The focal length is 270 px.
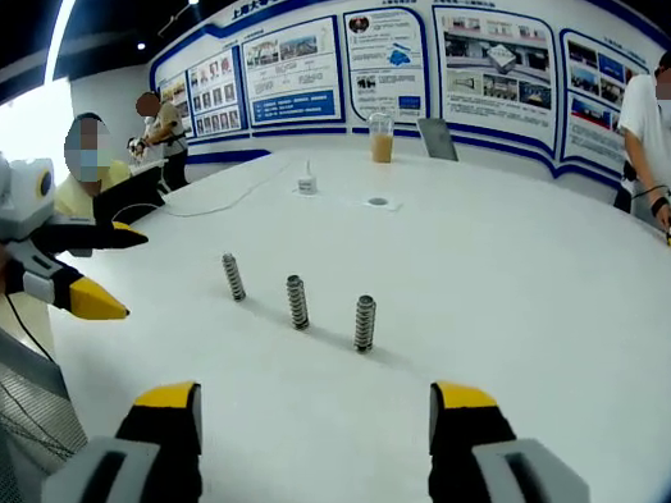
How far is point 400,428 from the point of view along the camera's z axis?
16.2cm

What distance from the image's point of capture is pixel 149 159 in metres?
1.980

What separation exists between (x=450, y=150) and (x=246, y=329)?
1344 millimetres

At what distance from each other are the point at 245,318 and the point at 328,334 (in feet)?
0.305

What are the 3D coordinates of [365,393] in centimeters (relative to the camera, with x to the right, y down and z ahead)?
(2.5, 11.2, 19.1)

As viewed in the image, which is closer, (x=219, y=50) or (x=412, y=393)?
(x=412, y=393)

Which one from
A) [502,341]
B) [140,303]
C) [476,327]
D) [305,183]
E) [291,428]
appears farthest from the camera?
[305,183]

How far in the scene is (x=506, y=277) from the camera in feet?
1.013

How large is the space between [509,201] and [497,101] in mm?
1595

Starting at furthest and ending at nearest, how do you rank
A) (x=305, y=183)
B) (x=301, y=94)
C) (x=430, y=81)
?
(x=301, y=94), (x=430, y=81), (x=305, y=183)

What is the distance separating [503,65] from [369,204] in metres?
1.912

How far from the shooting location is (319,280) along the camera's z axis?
1.063ft

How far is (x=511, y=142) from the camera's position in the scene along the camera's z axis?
1.621 metres

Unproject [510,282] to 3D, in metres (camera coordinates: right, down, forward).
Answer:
(0.231, 0.038, 0.300)

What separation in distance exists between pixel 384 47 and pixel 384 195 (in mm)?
1916

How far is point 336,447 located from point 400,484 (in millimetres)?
54

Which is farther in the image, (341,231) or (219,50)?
(219,50)

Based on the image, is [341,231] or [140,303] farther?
[341,231]

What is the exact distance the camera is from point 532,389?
0.547 ft

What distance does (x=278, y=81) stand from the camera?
2.301m

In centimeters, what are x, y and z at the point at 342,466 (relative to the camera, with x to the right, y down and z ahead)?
(0.8, 14.3, 13.8)

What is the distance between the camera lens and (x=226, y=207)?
0.575 meters

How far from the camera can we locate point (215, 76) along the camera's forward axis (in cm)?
257.8
